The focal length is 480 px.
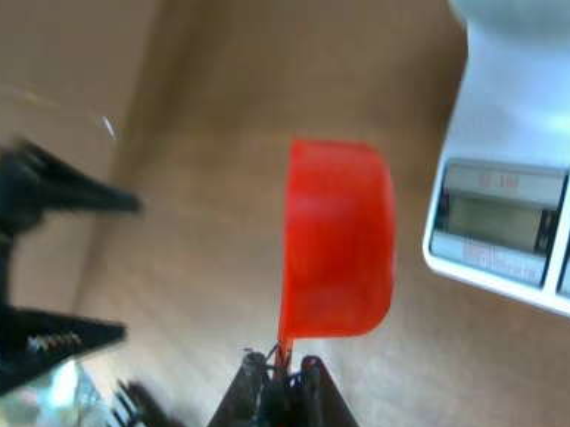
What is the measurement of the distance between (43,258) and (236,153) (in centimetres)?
54.5

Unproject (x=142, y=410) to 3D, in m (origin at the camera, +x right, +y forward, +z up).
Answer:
(-0.155, 0.524, -0.213)

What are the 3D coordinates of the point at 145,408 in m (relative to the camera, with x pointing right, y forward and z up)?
(-0.158, 0.545, -0.221)

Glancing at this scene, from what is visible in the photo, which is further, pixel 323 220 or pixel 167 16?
pixel 167 16

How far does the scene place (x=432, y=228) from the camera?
0.27m

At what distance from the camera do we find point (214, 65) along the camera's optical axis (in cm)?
62.9

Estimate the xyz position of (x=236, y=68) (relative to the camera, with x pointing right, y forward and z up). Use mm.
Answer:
(-58, 574, 175)

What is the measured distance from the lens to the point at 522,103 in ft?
0.74

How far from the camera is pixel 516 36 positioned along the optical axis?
182 mm

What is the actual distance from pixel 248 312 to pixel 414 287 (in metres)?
0.18

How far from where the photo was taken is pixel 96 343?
30.7 cm

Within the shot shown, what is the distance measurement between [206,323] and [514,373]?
31.9 centimetres

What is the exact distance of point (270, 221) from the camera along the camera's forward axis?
43.9 cm

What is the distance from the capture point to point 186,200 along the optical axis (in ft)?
1.96

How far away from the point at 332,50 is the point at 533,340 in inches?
11.56

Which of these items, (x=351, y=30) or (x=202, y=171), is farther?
(x=202, y=171)

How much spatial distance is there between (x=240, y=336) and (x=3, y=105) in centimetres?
63.2

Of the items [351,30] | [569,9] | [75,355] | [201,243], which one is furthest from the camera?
[201,243]

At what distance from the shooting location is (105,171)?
895mm

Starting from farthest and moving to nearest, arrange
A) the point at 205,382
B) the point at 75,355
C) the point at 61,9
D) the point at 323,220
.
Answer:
the point at 61,9
the point at 205,382
the point at 75,355
the point at 323,220

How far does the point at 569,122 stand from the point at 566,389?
0.12m

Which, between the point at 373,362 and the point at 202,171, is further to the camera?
the point at 202,171

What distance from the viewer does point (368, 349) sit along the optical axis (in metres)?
0.32
